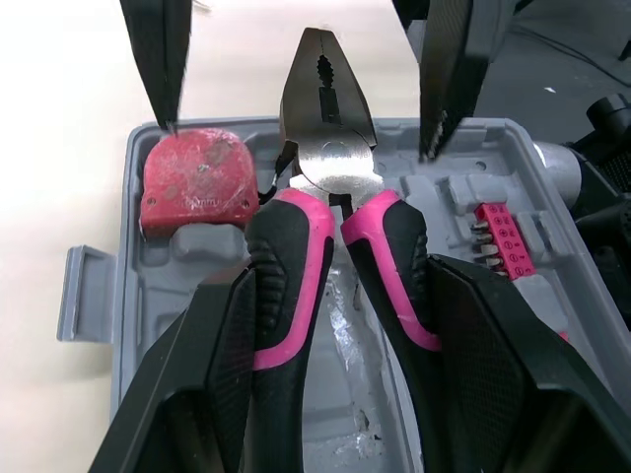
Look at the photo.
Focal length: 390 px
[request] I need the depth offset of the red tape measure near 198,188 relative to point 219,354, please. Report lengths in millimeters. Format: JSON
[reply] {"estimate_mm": 133}
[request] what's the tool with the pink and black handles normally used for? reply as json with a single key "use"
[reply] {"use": "gripping, bending and cutting wire or small parts"}
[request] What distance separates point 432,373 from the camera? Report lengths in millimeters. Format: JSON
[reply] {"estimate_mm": 87}
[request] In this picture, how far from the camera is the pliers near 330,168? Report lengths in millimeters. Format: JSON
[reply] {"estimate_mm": 104}
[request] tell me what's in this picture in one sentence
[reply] a black gripper is around a pair of pliers with pink and black handles, over an open grey tool case that also holds a red tape measure and a pink bit holder.
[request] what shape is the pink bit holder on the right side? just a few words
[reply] a small rectangular block
